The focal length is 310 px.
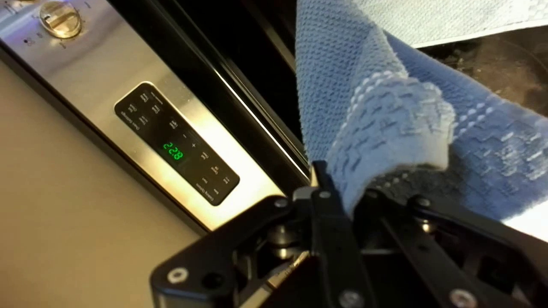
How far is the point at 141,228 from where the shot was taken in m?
0.591

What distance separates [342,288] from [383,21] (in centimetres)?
44.8

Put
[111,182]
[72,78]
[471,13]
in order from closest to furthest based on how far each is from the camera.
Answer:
[471,13] < [72,78] < [111,182]

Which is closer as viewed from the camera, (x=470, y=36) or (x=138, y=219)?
(x=470, y=36)

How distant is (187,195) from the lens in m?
0.563

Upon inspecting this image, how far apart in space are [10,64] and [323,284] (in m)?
0.590

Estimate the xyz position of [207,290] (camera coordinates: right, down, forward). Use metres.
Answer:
(-0.019, 0.037, 0.086)

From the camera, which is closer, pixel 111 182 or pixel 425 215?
pixel 425 215

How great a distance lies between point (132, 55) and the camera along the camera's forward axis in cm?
51.3

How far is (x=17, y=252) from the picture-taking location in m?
0.503

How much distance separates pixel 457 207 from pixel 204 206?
0.508 metres

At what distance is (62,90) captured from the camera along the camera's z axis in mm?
469

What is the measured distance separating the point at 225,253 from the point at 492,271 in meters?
0.086

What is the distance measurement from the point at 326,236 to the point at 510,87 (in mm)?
457

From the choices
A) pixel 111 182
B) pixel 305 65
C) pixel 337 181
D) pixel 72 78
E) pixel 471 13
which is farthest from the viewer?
pixel 111 182

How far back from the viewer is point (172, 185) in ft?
1.801

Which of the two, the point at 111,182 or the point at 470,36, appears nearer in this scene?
the point at 470,36

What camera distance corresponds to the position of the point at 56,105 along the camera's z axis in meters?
0.494

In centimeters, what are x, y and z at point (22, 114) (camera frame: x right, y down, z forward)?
(-40.0, -6.3, 49.6)

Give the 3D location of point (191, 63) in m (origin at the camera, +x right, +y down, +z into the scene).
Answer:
(-0.170, -0.182, 0.630)

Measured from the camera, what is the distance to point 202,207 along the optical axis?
1.899 ft

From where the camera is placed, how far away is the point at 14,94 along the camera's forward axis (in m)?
0.488

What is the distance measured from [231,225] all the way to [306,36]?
118mm
